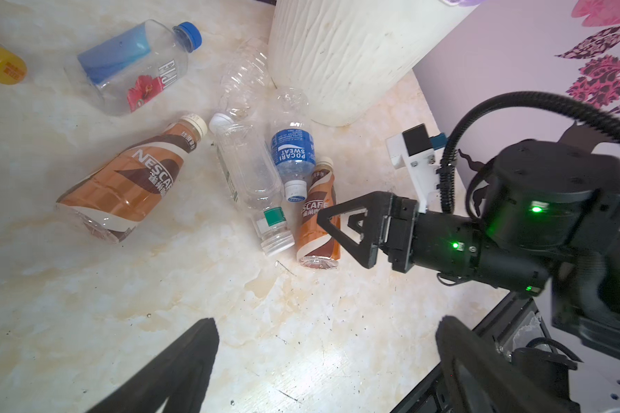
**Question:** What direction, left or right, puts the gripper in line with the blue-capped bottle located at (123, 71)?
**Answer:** left

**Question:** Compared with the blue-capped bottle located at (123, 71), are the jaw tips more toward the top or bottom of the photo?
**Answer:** bottom

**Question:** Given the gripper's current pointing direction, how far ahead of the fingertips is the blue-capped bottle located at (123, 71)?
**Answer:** 244 mm

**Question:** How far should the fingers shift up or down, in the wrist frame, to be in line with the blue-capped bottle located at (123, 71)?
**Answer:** 91 mm up

